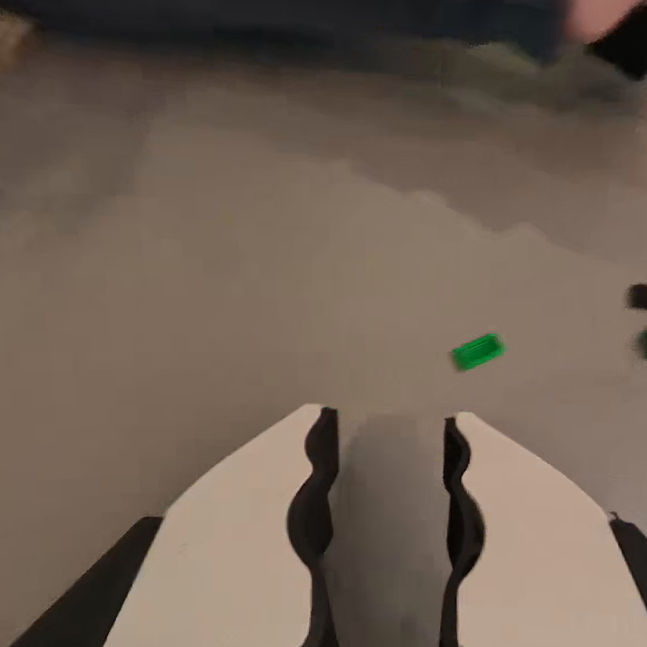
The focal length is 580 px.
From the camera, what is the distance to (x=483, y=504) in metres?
0.090

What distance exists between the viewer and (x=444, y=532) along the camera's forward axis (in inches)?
6.63

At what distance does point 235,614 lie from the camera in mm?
71

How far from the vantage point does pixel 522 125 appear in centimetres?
24.2

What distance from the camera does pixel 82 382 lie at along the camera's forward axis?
198 millimetres

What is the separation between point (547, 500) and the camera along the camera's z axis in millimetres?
90

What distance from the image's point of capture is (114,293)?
8.37 inches

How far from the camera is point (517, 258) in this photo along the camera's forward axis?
8.44 inches

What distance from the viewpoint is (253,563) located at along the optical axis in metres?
0.080
